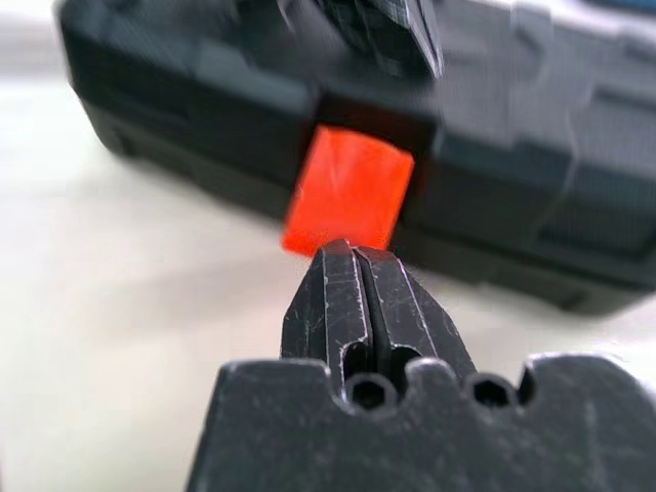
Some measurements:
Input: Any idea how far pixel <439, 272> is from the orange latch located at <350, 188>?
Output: Roughly 0.059 meters
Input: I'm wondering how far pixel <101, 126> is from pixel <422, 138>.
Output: Roughly 0.119 meters
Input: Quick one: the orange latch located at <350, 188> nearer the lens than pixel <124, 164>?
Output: Yes
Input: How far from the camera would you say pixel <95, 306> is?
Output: Roughly 0.126 meters
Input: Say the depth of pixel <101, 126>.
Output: Roughly 0.153 meters
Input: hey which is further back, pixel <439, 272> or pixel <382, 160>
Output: Pixel <439, 272>
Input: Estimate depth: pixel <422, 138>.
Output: Roughly 0.120 meters
